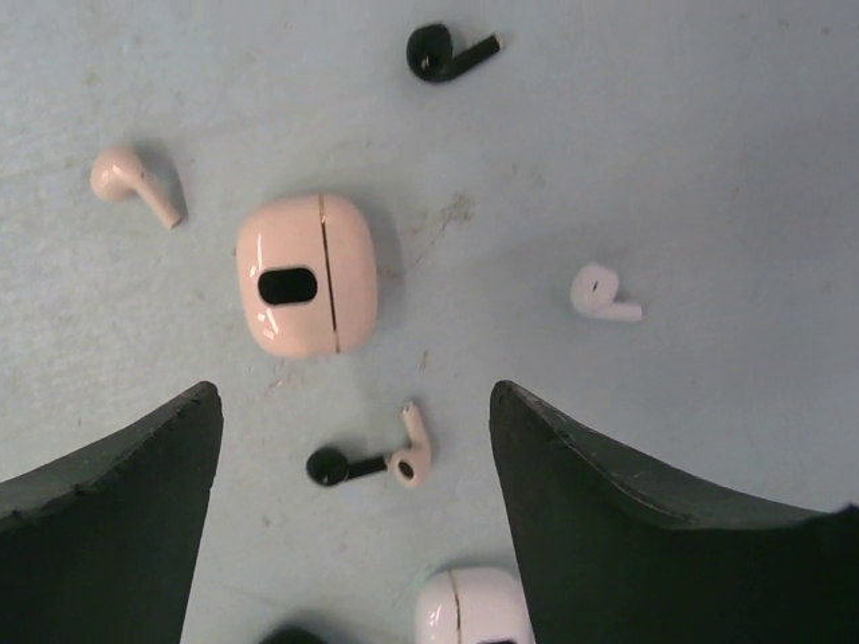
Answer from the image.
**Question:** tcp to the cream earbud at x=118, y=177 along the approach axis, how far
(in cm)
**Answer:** 7.1

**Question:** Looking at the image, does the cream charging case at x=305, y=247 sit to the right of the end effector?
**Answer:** no

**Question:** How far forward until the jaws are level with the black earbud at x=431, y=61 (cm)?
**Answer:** 10.0

